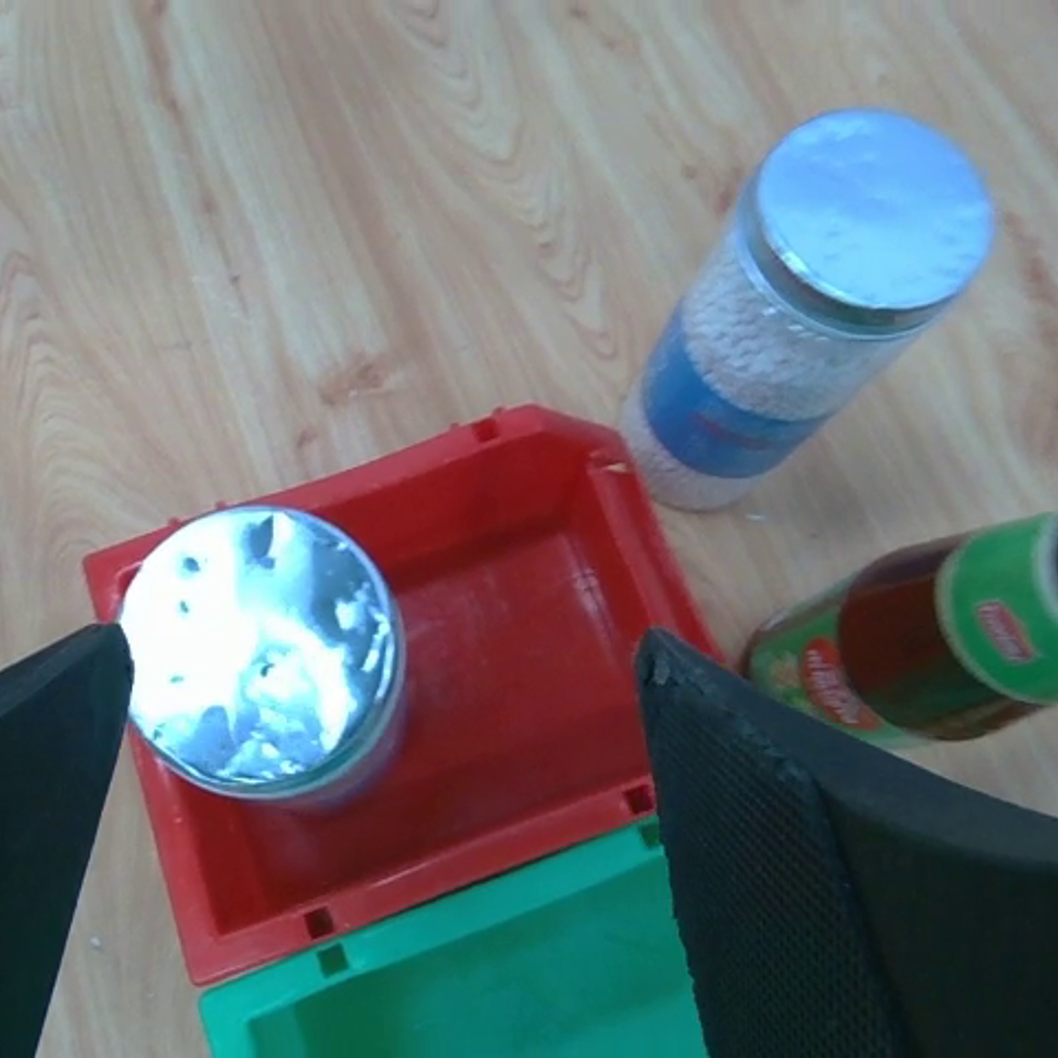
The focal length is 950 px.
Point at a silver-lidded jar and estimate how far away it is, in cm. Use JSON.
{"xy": [258, 616], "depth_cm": 18.8}
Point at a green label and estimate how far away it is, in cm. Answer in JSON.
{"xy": [1026, 649], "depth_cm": 19.9}
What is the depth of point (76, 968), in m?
0.307
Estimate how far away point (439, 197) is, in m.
0.399
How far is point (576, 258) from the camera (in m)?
0.391
